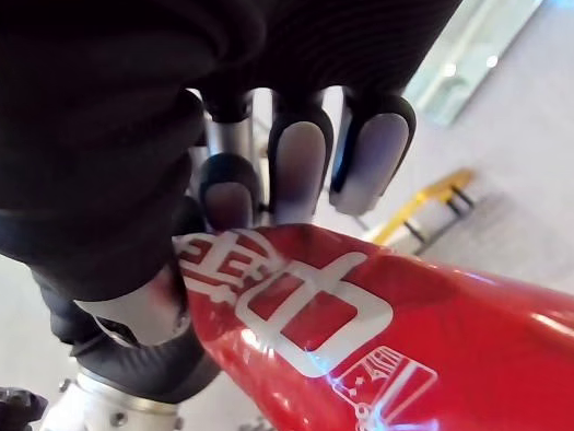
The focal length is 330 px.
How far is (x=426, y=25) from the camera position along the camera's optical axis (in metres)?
0.069

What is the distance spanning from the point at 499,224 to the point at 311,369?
0.452 metres

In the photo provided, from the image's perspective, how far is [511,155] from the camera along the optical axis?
39.7 cm

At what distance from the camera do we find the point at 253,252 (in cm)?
9.8

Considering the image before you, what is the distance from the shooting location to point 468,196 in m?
0.454

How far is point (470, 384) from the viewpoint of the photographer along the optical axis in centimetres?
6.8

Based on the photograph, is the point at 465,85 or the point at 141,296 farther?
the point at 465,85

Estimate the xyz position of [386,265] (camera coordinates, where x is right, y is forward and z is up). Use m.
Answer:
(0.027, 0.088, -0.013)

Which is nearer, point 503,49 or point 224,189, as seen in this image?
point 224,189

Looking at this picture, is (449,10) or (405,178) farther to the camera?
(405,178)

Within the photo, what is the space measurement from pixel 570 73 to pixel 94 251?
442mm

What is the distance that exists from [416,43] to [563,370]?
0.074 m

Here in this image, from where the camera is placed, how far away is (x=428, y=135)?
0.472m

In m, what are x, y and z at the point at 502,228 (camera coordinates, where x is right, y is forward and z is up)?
(0.282, 0.433, -0.017)

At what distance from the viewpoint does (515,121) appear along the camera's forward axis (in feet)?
1.257

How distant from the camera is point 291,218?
13.1cm

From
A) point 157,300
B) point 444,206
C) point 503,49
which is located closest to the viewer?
point 157,300

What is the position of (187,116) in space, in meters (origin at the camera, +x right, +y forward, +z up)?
(-0.018, 0.062, 0.018)

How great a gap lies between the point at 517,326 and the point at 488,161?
418mm

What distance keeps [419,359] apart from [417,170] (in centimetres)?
47.7

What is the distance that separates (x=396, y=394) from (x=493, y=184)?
0.436 m

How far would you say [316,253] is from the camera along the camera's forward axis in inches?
3.84

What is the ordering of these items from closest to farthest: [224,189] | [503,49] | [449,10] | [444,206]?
1. [449,10]
2. [224,189]
3. [503,49]
4. [444,206]
